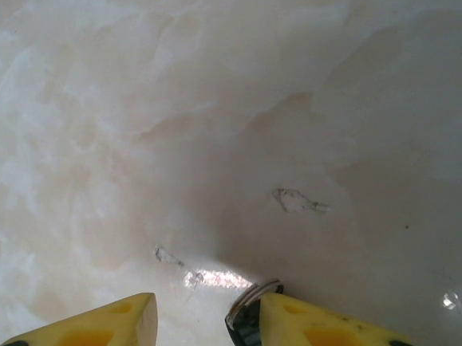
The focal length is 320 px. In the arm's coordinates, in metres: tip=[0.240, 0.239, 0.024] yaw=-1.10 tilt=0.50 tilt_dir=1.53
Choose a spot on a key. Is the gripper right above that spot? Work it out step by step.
Key: pixel (246, 334)
Spot straight below the gripper: (229, 283)
Offset right in the picture ≈ 0.008 m
Offset up in the picture ≈ -0.014 m
Picture right, in the arm's axes = (cos(yaw), sin(yaw)) = (cos(-1.10), sin(-1.10)) = (0.454, -0.891)
Picture up, in the arm's axes = (-sin(yaw), cos(yaw)) = (0.891, 0.454)
Move = offset right × picture right + offset up × picture up = 0.008 × (0.454, -0.891) + (-0.014) × (0.891, 0.454) = (-0.009, -0.013) m
Goal = tip + move = (0.240, 0.239) + (-0.009, -0.013) = (0.231, 0.226) m
Distance to move = √((-0.009)² + (-0.013)²) = 0.016 m
Lined up (within 0.02 m)? 0.016 < 0.02, so yes
